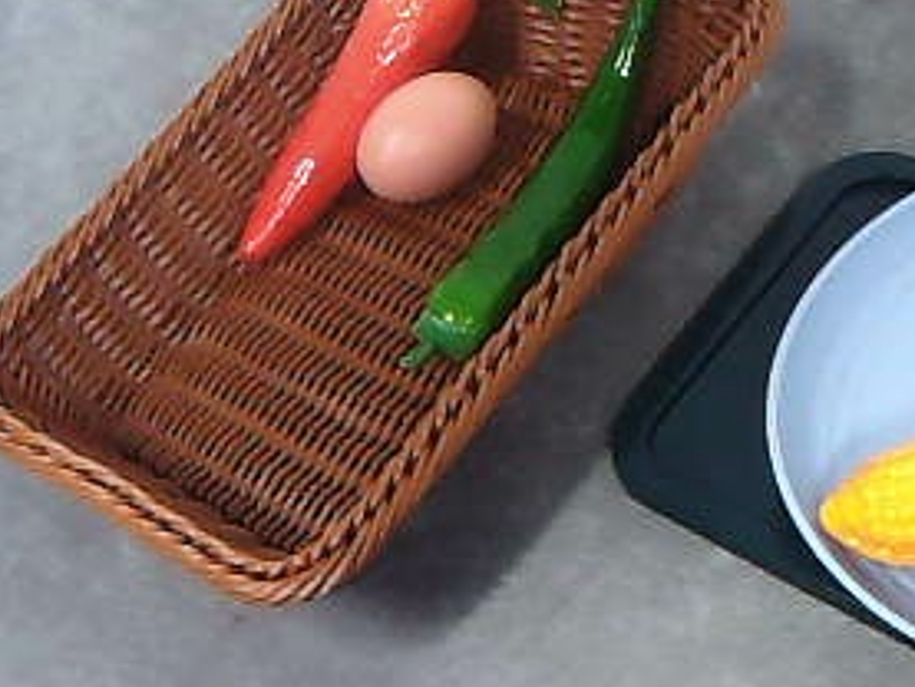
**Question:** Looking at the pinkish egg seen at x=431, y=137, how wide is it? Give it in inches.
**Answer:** 2.0 in

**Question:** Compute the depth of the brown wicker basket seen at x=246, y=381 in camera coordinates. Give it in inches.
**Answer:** 22.1 in

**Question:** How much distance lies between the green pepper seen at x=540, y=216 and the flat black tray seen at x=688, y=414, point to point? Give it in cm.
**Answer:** 8.8 cm

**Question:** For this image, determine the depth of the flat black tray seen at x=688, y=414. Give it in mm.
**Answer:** 504 mm

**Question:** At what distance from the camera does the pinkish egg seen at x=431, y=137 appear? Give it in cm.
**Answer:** 55.0 cm

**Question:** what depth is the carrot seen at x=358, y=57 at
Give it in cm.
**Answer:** 56.5 cm

